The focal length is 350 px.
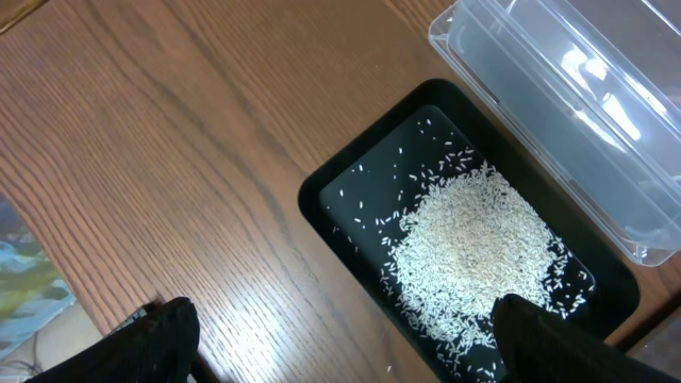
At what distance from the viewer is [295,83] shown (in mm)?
368

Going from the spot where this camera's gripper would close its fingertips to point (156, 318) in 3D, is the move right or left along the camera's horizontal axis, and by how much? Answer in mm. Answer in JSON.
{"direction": "left", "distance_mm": 41}

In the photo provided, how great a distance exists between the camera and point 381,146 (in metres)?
0.354

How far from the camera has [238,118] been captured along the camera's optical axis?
0.364 metres

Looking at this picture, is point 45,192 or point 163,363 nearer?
point 163,363

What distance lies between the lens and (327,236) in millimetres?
343

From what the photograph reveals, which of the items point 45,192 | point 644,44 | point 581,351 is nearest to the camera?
point 581,351

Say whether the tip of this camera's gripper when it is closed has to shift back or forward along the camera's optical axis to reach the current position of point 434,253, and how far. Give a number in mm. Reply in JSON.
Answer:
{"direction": "forward", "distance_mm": 242}

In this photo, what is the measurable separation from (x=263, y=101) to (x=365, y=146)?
119mm

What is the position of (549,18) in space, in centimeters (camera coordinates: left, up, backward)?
(-22.1, 18.5, -36.6)

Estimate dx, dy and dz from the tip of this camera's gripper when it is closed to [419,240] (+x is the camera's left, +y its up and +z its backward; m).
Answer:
(-0.076, -0.014, -0.244)

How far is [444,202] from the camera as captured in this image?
344 mm

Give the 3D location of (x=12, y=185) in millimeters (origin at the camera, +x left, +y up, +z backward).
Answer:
(349, 7, -361)

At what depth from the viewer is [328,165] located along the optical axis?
34.0 centimetres

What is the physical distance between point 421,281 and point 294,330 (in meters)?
0.132

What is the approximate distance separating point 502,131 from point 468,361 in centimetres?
22.7

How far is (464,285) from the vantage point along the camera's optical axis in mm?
333

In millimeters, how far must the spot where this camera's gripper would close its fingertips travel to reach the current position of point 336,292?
250

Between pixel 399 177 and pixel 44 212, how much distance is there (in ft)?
1.213

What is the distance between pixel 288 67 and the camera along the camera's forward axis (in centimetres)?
37.1

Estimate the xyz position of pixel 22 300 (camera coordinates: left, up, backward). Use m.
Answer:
(0.748, -0.254, -0.799)

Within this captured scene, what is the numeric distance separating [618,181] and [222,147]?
0.372m

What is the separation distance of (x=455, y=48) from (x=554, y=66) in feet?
0.385

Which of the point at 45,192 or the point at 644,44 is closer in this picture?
the point at 644,44

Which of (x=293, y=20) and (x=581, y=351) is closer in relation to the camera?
(x=581, y=351)

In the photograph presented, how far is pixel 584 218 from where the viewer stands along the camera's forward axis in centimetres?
33.8

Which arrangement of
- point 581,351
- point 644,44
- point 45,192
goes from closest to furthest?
point 581,351 < point 644,44 < point 45,192
